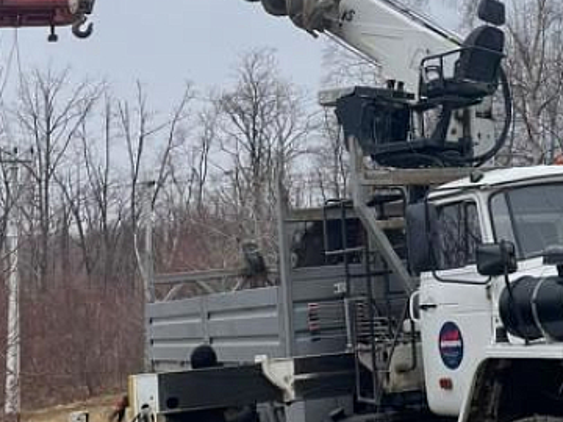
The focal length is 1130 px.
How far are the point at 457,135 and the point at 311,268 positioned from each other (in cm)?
155

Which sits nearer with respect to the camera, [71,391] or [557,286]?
[557,286]

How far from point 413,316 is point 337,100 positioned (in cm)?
187

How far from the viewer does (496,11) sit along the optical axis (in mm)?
8727

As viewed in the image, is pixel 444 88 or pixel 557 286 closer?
pixel 557 286

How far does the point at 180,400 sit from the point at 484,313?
6.55 feet

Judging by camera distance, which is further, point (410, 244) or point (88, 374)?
point (88, 374)

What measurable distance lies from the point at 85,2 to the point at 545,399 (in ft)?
22.0

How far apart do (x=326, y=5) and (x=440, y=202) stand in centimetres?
297

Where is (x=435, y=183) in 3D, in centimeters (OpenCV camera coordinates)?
(108, -19, 786)

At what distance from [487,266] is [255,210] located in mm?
22034

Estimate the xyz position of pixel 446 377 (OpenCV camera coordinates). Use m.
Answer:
(1.00, 1.01, 6.77)

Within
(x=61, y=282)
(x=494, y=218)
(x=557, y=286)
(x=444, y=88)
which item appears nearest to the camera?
(x=557, y=286)

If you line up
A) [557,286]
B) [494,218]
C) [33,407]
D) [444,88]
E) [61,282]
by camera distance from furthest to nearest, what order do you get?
[61,282] → [33,407] → [444,88] → [494,218] → [557,286]

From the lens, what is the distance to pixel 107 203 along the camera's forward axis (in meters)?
41.3

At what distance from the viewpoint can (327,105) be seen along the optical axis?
331 inches

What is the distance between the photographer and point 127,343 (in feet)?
95.9

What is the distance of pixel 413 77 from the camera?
907 centimetres

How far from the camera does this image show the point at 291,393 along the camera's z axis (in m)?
7.38

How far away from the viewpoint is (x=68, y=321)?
2917cm

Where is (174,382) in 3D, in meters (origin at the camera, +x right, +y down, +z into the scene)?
(-0.66, 1.06, 7.08)

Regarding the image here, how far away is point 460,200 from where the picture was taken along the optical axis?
7048 millimetres

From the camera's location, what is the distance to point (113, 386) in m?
28.2
